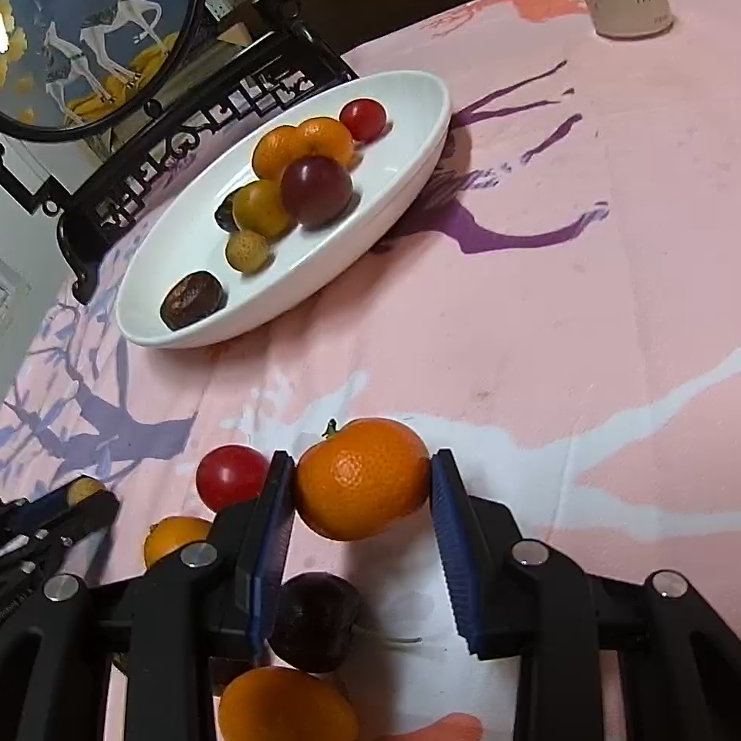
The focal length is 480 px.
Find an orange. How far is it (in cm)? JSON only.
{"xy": [363, 478], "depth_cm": 11.1}
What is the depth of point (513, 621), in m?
0.062
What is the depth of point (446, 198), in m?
0.231
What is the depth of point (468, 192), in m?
0.226
